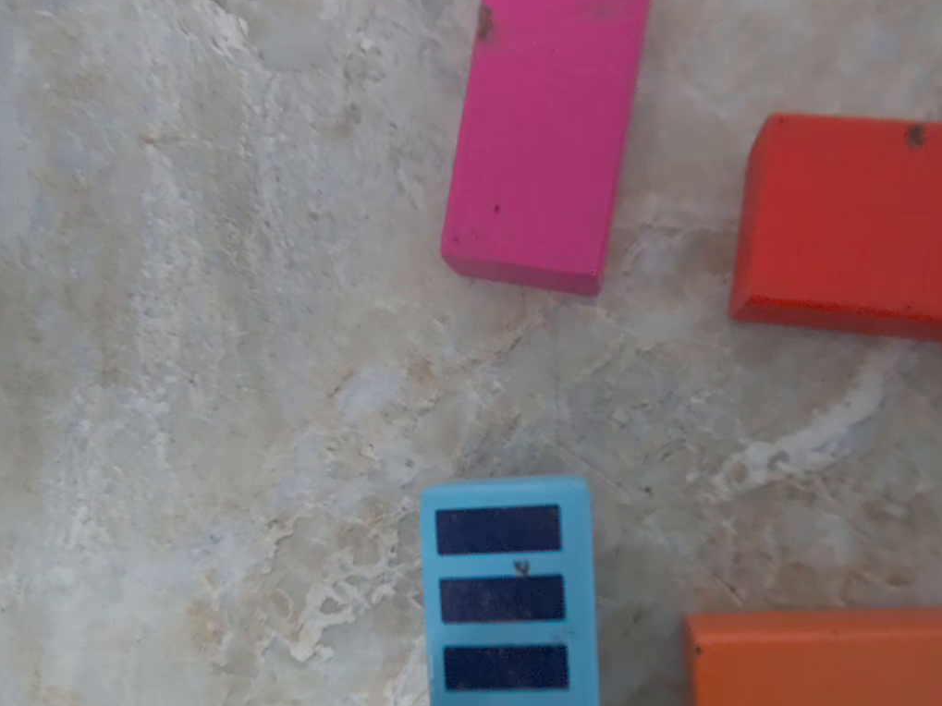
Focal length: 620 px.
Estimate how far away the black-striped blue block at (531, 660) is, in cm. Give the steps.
True size ≈ 2.8 cm
Edges: (430, 665), (596, 657)
Size in the image = √((596 − 430)² + (665 − 657)²) = 166 px
Distance from the camera = focal length × true size / size in the image = 620 × 2.8 / 166 = 10.5 cm
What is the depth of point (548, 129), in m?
0.108
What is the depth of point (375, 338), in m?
0.128
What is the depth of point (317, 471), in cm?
13.0
